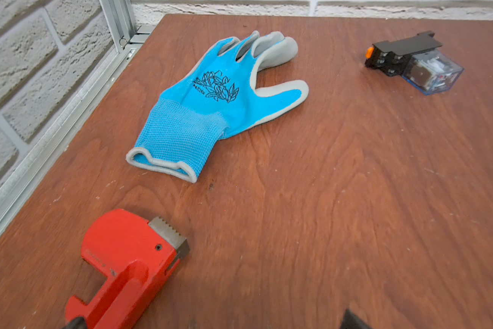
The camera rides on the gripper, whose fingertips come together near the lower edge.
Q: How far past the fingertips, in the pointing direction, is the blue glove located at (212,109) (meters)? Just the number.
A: 0.180
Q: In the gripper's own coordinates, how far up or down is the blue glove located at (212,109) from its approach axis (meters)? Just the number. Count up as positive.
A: +0.033
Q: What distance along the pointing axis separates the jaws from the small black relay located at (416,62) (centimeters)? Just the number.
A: 21.2
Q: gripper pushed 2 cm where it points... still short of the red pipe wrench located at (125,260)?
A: yes
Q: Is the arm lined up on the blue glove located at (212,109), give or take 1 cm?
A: no
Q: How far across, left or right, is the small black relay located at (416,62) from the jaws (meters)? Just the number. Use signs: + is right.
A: +0.199
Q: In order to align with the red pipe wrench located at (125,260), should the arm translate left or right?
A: left
